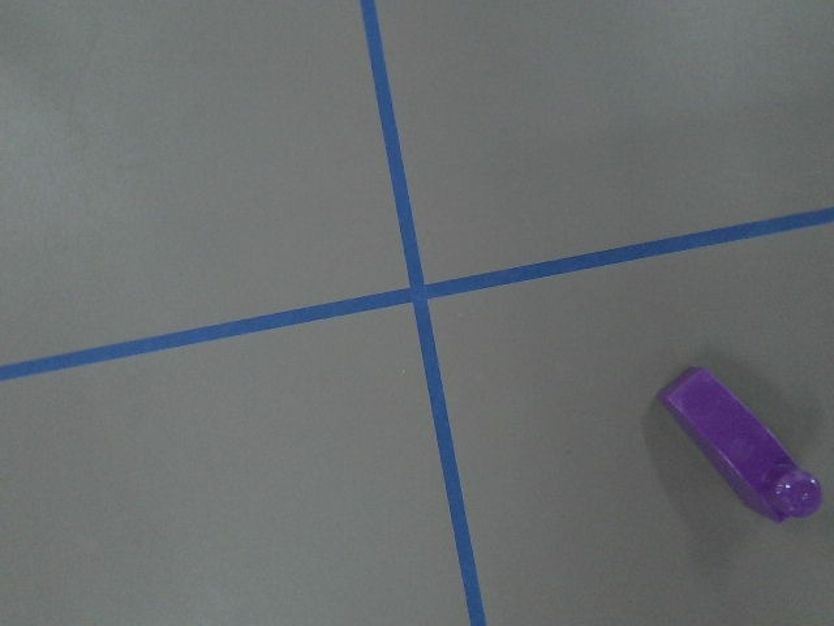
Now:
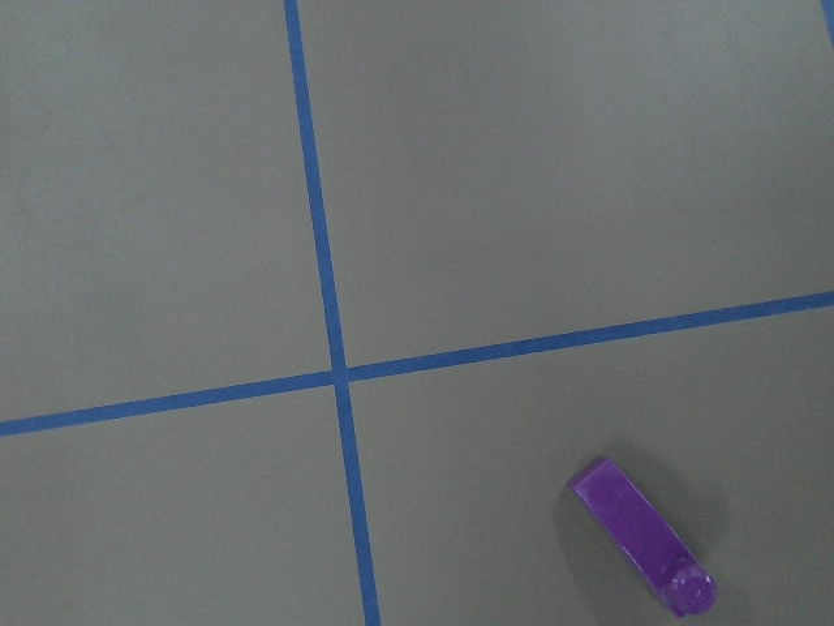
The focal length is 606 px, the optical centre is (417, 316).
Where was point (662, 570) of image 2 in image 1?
[763, 476]
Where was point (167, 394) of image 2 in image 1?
[243, 317]
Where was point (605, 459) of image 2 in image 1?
[699, 368]
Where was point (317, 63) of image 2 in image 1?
out of view
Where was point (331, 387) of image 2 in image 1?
[410, 305]
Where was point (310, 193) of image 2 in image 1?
[378, 103]
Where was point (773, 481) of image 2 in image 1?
out of view
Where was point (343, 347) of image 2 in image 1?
[420, 263]
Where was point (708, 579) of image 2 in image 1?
[813, 481]
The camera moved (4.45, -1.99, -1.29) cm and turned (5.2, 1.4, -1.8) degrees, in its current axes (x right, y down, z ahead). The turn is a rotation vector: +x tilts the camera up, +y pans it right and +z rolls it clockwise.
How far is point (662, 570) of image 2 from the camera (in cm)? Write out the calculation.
Match in image 1: (763, 476)
Lens distortion: small
With the camera's turn undone = (763, 476) rotated by (-5.2, -1.4, 1.8) degrees = (747, 545)
Parallax in x = 747 - 662 = 85 px
Pixels from centre = 747 - 417 = 330 px
Depth = (focal length · move right - pixels from centre · move ahead) / parallax = (606 · 4.45 - 330 · (-1.29)) / 85 = (2696.7 - (-425.7)) / 85 = 3122.4 / 85 = 36.7 cm
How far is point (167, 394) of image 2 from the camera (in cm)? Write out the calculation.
Match in image 1: (243, 317)
Lens distortion: small
With the camera's turn undone = (243, 317) rotated by (-5.2, -1.4, 1.8) degrees = (225, 367)
Parallax in x = 225 - 167 = 58 px
Pixels from centre = 225 - 417 = -192 px
Depth = (focal length · move right - pixels from centre · move ahead) / parallax = (606 · 4.45 - (-192) · (-1.29)) / 58 = (2696.7 - 247.68) / 58 = 2449.02 / 58 = 42.2 cm
